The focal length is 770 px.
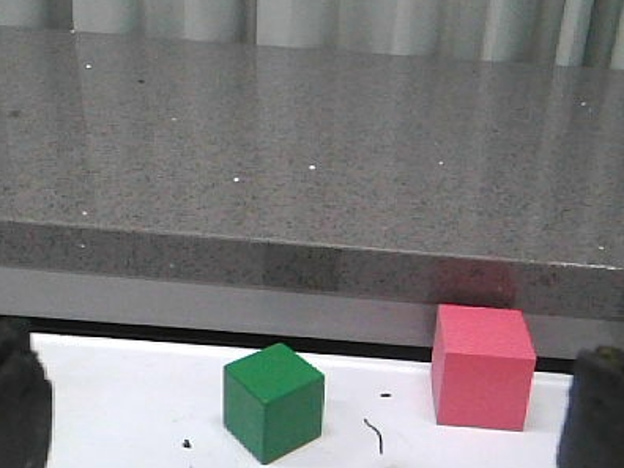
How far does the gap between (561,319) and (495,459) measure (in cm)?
12.5

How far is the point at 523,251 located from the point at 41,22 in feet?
2.931

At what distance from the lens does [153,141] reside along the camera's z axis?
738 millimetres

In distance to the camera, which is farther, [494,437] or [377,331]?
[377,331]

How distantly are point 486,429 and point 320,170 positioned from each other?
272mm

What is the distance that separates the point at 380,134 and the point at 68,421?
1.380 feet

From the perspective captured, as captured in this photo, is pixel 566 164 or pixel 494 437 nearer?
pixel 494 437

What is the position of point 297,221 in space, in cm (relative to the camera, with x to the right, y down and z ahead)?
(-1.2, -1.0, 59.4)

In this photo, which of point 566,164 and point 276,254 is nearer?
point 276,254

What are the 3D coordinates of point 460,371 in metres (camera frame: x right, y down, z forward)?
(0.098, 0.090, 0.512)

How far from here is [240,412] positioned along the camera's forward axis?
1.633ft

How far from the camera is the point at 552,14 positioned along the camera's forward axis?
44.07 inches

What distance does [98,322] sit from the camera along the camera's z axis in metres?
0.616

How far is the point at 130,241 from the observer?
57.4cm

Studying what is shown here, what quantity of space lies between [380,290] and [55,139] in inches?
13.98

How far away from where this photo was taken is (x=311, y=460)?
0.498 meters

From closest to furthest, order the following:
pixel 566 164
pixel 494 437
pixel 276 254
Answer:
pixel 494 437 < pixel 276 254 < pixel 566 164

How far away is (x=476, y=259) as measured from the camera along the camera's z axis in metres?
0.553

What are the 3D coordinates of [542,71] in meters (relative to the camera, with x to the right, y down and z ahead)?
(0.324, -0.228, 1.076)

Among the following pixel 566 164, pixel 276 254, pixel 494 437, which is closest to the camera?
pixel 494 437

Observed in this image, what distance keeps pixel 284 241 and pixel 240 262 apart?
0.124 ft

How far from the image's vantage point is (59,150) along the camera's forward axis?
70.4 cm

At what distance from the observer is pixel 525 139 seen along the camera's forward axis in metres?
0.797
